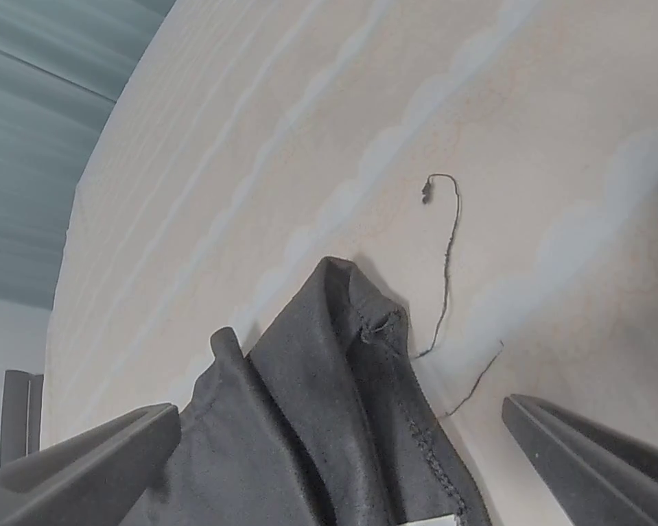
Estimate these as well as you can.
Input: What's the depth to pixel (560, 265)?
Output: 9.0 cm
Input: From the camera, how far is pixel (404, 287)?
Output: 12.5 cm
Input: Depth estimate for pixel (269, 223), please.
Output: 19.3 cm
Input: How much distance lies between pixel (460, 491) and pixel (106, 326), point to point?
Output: 44.6 cm
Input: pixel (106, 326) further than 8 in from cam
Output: yes
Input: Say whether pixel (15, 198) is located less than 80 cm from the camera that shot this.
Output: no
